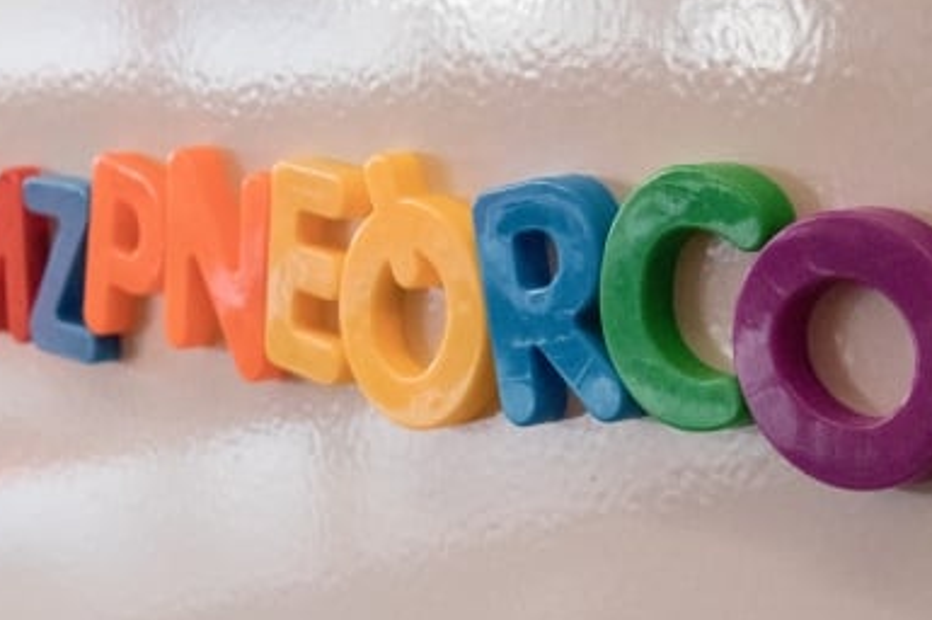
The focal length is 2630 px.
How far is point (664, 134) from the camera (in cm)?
61.9
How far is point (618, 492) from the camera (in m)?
0.65
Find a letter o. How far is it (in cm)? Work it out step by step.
Pixel: (802, 388)
Edge pixels: (838, 211), (879, 488)
Size in pixels = sqrt((879 - 838)**2 + (488 - 211)**2) = 280 px
True size ~ 6.1 cm
Distance = focal length * true size / size in pixels = 2630 * 6.1 / 280 = 57.3 cm
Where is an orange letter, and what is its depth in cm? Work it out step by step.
Pixel: (216, 257)
Edge pixels: (202, 148), (245, 379)
Size in pixels = sqrt((245 - 202)**2 + (379 - 148)**2) = 235 px
True size ~ 6.6 cm
Distance = focal length * true size / size in pixels = 2630 * 6.6 / 235 = 73.9 cm
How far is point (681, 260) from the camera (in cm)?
61.5
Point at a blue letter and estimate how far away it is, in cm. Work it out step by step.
Pixel: (548, 299)
Edge pixels: (536, 180), (560, 417)
Size in pixels = sqrt((560 - 536)**2 + (417 - 180)**2) = 238 px
True size ~ 5.7 cm
Distance = focal length * true size / size in pixels = 2630 * 5.7 / 238 = 63.0 cm
